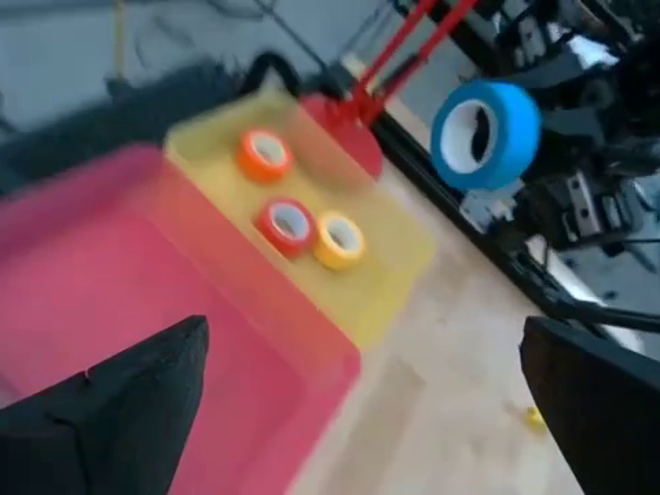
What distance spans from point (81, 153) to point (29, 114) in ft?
3.635

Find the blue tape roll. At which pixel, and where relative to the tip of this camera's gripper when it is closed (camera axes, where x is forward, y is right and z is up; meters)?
(486, 131), offset (0.170, 0.089, 0.093)

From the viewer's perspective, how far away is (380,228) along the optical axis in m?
0.530

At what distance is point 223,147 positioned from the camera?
473 millimetres

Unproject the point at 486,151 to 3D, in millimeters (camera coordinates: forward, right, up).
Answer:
(274, 95, 58)

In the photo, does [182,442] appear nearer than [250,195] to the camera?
Yes

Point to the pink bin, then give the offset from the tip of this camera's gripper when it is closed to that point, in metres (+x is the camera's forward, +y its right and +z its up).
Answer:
(83, 316), offset (0.211, -0.189, -0.031)

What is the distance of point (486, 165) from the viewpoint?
270mm

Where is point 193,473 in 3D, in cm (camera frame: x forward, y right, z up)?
(30.8, -9.6, -15.9)

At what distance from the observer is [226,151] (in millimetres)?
480

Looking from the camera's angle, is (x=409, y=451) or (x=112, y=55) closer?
(x=409, y=451)

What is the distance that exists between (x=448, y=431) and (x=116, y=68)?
1.576 meters

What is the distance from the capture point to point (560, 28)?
33.3 cm

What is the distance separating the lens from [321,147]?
52.1 centimetres

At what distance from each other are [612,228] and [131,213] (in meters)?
0.371

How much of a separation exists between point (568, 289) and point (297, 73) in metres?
0.532

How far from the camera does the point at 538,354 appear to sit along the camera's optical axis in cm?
9.9

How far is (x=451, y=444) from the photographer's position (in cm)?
45.2

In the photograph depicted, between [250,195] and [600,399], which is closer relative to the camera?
[600,399]
